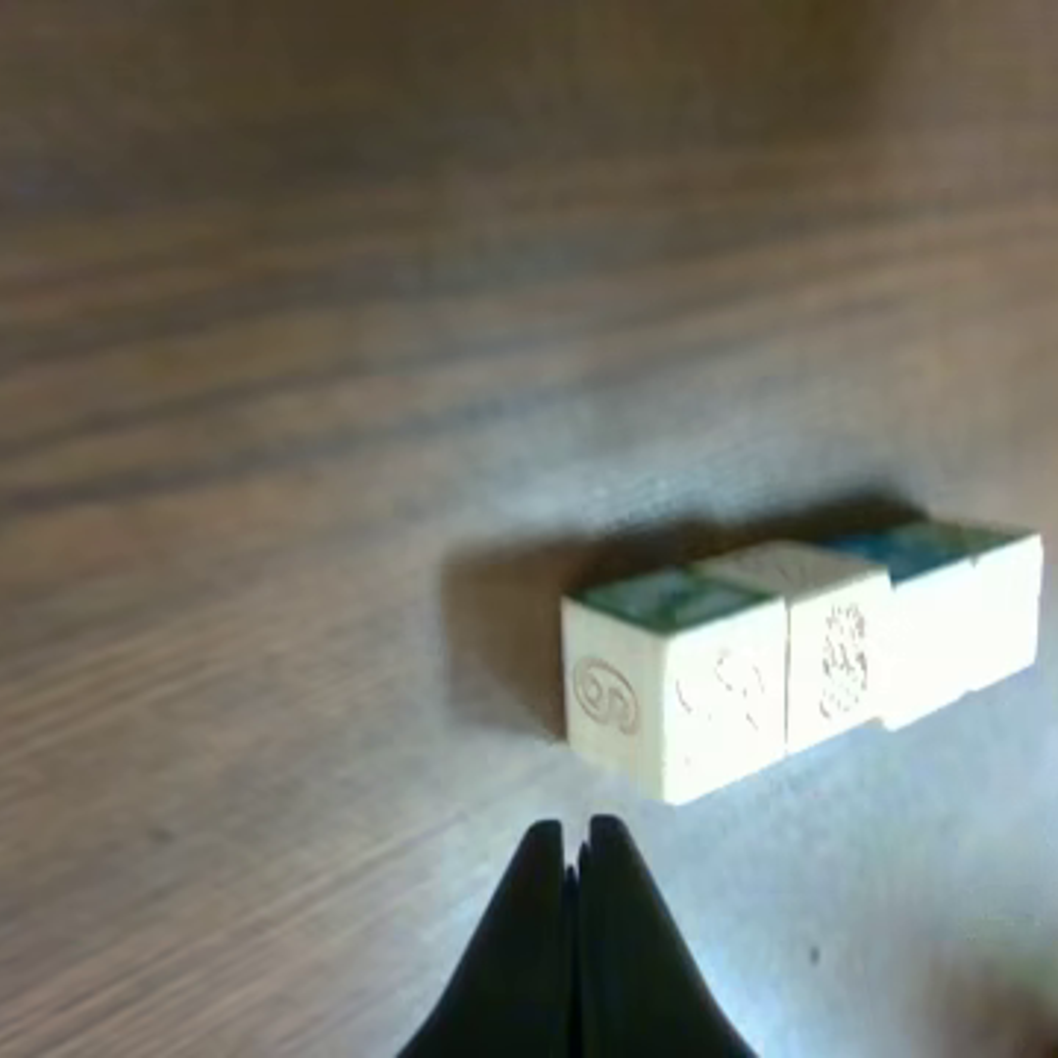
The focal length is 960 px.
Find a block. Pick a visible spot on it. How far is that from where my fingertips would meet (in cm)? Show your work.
Where the fingertips would meet: pixel (575, 869), depth ≈ 9.5 cm
Block: pixel (671, 633), depth ≈ 15.8 cm
Ahead = object depth - fingertip depth = 15.8 - 9.5 = 6.3 cm
Right of the fingertips ≈ 1.5 cm
Down from the fingertips ≈ -1.7 cm
Straight-line distance = √(ahead² + right² + down²) = √(6.3² + 1.5² + (-1.7)²) = 6.7 cm
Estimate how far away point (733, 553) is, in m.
0.20
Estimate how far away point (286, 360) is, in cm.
13.9
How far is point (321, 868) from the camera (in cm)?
15.5
